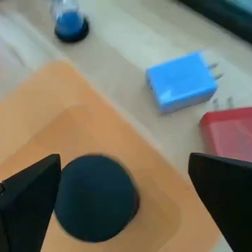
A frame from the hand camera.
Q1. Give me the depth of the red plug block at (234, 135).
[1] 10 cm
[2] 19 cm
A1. 2

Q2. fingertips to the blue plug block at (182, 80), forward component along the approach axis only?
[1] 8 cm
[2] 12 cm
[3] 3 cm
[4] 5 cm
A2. 2

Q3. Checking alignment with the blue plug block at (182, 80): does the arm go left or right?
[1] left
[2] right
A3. 2

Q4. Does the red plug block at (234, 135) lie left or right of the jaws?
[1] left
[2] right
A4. 2

